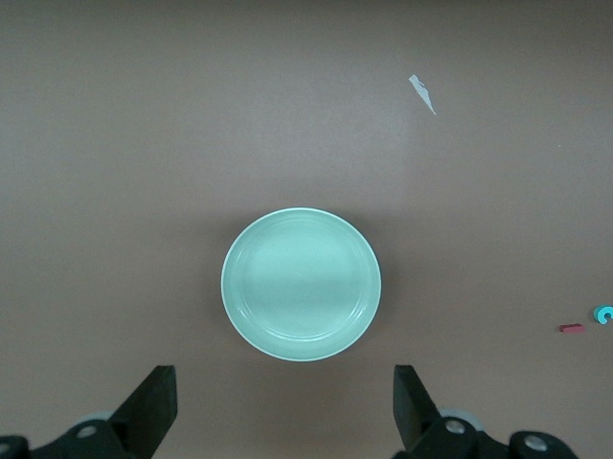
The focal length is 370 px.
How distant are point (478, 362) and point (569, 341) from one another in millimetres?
123

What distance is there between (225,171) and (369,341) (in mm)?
292

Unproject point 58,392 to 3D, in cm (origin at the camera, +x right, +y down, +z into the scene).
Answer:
(-35.3, 22.4, 51.8)

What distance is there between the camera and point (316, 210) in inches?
17.69

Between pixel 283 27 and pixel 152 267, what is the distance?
1.120 feet

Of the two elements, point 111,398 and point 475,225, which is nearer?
point 475,225

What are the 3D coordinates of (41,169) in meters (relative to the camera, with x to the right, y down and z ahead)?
(-0.340, -0.081, 0.467)

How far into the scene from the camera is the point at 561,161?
0.455 metres

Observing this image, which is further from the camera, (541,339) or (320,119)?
(541,339)

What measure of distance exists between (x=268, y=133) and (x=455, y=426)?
1.329 feet

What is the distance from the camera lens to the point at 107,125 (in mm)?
457

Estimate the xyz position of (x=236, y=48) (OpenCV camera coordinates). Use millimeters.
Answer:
(-87, -221, 440)

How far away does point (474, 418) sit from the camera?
506 mm

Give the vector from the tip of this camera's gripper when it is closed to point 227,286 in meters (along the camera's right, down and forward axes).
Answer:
(-0.093, 0.004, 0.304)

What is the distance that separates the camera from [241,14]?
0.434m

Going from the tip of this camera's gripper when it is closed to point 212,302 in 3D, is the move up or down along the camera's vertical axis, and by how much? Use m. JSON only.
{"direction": "down", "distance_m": 0.030}

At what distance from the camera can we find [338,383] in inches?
20.03

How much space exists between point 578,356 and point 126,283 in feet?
2.010

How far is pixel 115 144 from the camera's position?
1.510 feet

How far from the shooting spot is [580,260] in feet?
1.558

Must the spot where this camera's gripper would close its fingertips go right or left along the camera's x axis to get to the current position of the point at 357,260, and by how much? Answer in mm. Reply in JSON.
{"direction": "right", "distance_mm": 71}

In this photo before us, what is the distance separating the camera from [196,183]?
18.38 inches

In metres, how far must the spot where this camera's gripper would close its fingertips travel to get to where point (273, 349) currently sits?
0.330

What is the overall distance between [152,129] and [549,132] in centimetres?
48.7

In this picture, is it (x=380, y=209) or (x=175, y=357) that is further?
(x=175, y=357)
